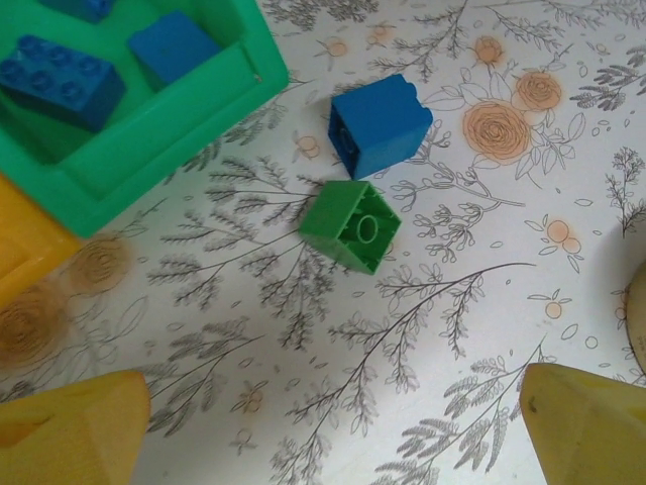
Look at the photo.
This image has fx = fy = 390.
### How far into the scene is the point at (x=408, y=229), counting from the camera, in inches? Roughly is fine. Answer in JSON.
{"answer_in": 8}

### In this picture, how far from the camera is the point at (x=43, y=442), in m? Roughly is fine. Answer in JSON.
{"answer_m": 0.06}

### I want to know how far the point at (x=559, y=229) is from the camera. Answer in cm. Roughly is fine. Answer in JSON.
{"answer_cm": 21}

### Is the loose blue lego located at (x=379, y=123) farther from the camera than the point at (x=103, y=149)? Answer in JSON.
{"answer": true}

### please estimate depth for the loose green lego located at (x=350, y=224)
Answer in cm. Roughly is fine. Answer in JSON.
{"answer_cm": 18}

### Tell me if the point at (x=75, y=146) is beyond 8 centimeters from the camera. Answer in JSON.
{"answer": true}

